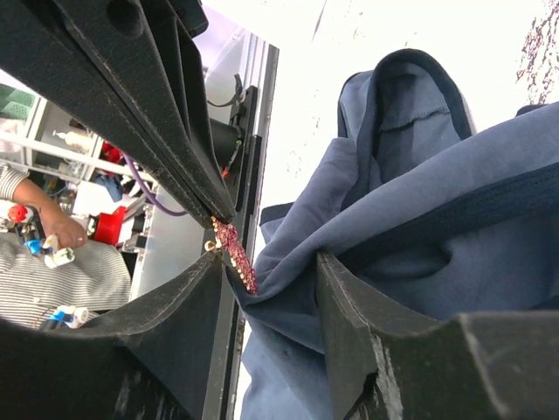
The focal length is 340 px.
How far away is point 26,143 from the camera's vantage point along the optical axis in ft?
5.861

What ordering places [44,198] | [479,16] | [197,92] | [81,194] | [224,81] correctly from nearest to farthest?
[197,92], [479,16], [224,81], [44,198], [81,194]

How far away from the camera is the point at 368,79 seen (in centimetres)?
27.2

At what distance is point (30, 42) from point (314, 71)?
34.9cm

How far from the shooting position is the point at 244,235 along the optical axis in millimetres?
440

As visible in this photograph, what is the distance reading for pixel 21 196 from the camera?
35.48 inches

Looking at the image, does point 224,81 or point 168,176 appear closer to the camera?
point 168,176

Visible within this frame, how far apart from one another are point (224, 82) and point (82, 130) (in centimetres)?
175.5

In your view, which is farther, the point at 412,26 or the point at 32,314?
the point at 32,314

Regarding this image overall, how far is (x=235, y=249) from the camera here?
0.135 metres

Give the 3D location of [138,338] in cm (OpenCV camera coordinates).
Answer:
(-2.7, 2.3, 6.3)

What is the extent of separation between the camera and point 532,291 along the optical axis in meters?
0.144

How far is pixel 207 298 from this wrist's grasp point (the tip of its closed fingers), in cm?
3.8

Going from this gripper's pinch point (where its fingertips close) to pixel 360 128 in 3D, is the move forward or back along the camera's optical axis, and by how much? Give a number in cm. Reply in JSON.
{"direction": "forward", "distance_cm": 10.6}

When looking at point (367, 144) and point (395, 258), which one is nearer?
point (395, 258)

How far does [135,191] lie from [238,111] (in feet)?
5.731

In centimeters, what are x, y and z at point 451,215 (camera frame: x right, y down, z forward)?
(6.8, 0.2, 13.7)

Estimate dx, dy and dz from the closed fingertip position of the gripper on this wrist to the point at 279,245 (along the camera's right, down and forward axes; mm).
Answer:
(5, -3, 25)

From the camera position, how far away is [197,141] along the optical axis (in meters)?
0.141

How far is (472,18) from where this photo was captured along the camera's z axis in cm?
23.6

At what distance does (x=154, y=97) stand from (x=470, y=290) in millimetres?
142

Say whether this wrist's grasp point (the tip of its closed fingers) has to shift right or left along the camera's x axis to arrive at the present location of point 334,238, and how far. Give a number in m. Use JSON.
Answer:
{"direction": "right", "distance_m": 0.028}

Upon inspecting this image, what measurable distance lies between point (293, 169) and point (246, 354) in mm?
200

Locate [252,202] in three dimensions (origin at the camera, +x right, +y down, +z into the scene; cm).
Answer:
(-3.8, -1.2, 44.7)

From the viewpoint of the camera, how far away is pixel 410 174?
5.69 inches

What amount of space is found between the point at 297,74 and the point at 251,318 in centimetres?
36.1

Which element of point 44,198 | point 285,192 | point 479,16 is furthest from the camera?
point 44,198
